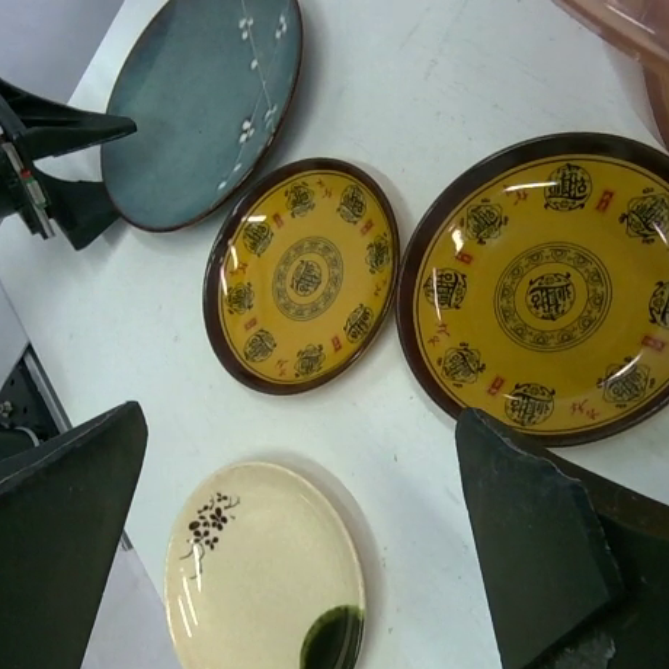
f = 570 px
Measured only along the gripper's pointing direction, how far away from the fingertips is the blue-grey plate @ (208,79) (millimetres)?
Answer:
About 376 millimetres.
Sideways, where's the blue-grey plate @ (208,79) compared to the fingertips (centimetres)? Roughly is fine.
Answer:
9 centimetres left, more or less.
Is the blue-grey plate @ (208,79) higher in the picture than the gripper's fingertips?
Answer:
Yes.
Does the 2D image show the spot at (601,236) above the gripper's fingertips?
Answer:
Yes.
